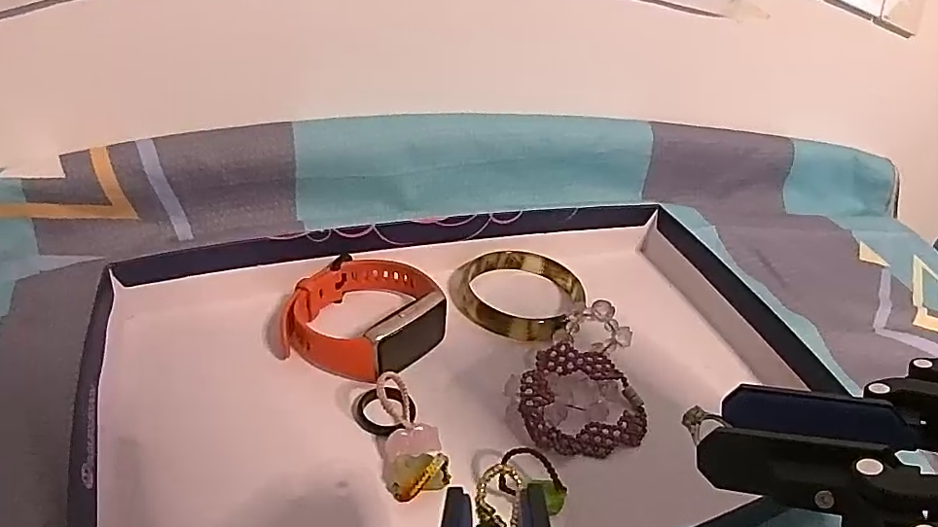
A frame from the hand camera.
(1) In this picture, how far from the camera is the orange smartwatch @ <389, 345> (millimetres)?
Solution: 230
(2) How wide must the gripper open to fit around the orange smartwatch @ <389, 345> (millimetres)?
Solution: 67
